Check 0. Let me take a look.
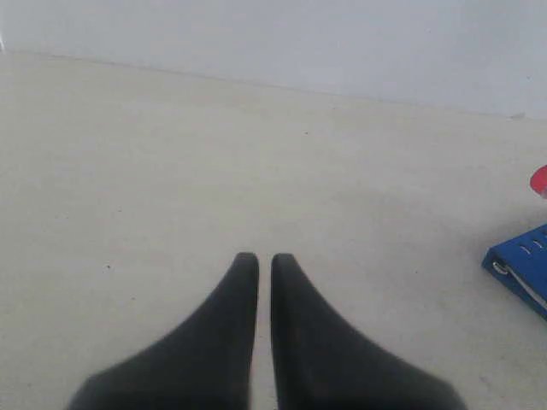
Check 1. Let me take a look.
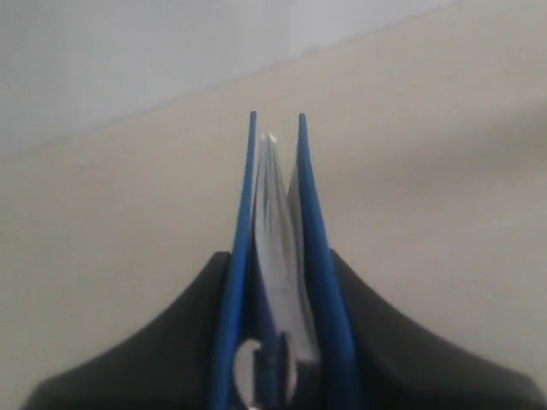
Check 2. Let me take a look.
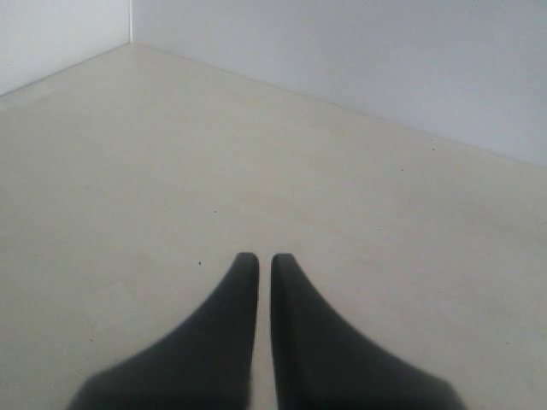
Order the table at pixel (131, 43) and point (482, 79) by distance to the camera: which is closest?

point (482, 79)

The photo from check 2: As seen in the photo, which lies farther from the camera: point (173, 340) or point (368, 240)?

point (368, 240)

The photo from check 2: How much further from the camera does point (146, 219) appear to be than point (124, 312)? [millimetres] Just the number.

83

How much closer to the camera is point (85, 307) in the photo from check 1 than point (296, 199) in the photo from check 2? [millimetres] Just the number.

101

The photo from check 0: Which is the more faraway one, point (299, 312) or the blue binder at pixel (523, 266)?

blue binder at pixel (523, 266)

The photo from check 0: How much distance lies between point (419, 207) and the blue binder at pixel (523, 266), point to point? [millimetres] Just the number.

115

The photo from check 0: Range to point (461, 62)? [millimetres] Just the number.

624

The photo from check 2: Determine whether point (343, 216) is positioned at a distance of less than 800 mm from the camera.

Yep.

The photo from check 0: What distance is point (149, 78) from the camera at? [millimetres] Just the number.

655

